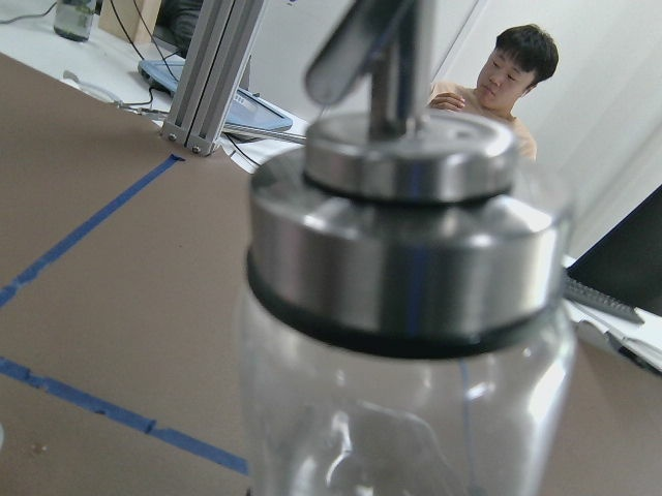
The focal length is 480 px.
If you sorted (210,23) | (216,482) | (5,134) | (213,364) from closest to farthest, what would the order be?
(216,482), (213,364), (5,134), (210,23)

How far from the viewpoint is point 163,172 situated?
54.2 cm

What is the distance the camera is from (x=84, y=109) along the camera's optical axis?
573mm

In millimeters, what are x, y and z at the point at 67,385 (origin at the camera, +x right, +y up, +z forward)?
(-161, -85, 291)

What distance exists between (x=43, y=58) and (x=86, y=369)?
0.810m

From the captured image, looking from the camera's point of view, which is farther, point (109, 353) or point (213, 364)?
point (213, 364)

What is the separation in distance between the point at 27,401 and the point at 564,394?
0.534 metres

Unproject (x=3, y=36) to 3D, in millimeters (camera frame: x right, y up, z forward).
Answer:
(-605, 387, 874)

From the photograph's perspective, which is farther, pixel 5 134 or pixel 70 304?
pixel 5 134

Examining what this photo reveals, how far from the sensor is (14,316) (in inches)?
12.25

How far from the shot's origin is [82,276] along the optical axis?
365 millimetres

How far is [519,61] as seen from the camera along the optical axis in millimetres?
1447

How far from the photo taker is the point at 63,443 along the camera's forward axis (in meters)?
0.263

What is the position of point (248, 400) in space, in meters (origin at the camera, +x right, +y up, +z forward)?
(-0.057, -0.106, 0.329)

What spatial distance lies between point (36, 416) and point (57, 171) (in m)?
0.269

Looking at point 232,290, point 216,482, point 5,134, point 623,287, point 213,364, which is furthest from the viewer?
point 623,287

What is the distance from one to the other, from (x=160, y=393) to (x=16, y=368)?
85 millimetres

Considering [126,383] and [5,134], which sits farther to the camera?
[5,134]

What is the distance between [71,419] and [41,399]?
0.021 meters

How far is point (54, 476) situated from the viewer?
0.811 ft

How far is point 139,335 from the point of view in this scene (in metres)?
0.346

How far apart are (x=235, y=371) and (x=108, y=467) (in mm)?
113

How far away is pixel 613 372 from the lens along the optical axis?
2.214 feet
